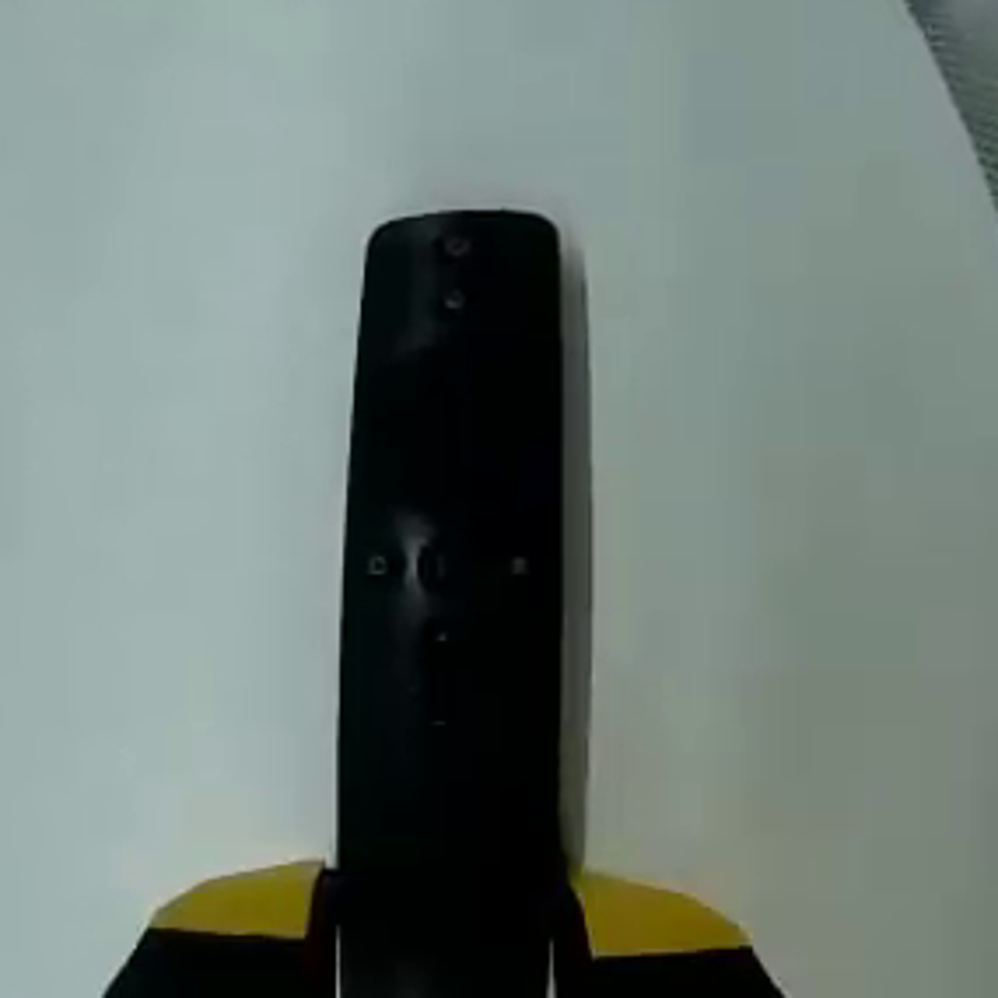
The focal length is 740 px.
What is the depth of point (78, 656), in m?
0.146
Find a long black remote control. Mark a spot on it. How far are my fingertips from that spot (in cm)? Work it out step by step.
Where the fingertips would meet: pixel (439, 781), depth: about 12.4 cm
Long black remote control: pixel (453, 593), depth: about 11.5 cm
Forward = object depth - fingertip depth = 11.5 - 12.4 = -0.9 cm
Right of the fingertips: about 0.3 cm
Down from the fingertips: about -3.5 cm
Straight-line distance = sqrt(forward^2 + right^2 + down^2) = sqrt((-0.9)^2 + 0.3^2 + (-3.5)^2) = 3.6 cm
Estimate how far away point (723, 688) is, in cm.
13.0
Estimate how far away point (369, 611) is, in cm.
11.7
